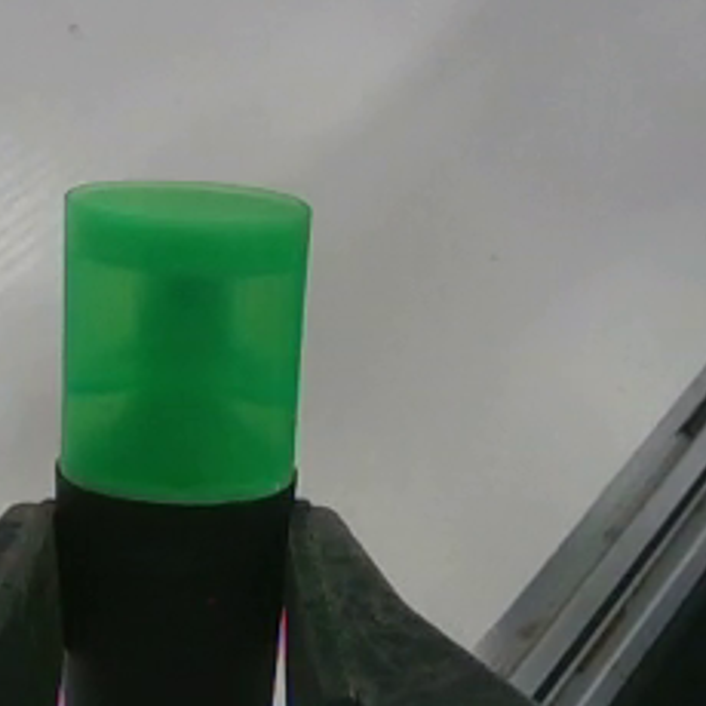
Determine whether the bright green cap is narrower than 1 cm.
No.
Where along the depth axis is the bright green cap, counting from the camera in cm? Digits only.
11.8
